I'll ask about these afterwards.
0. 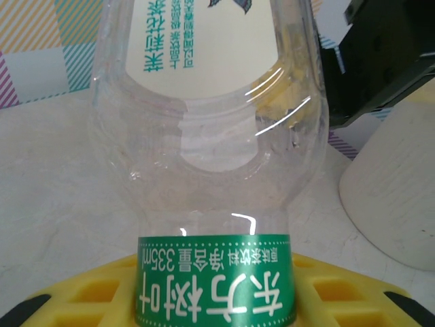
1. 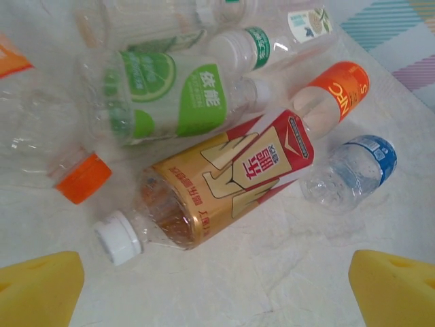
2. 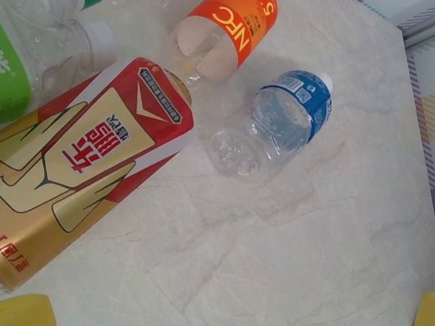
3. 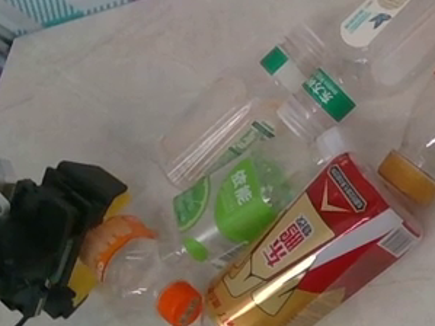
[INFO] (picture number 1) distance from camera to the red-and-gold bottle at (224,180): 17.8 centimetres
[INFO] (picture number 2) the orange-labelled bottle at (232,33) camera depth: 27.7 centimetres
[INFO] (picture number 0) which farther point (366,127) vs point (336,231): point (366,127)
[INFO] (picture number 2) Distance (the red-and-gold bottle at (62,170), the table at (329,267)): 30.1 centimetres
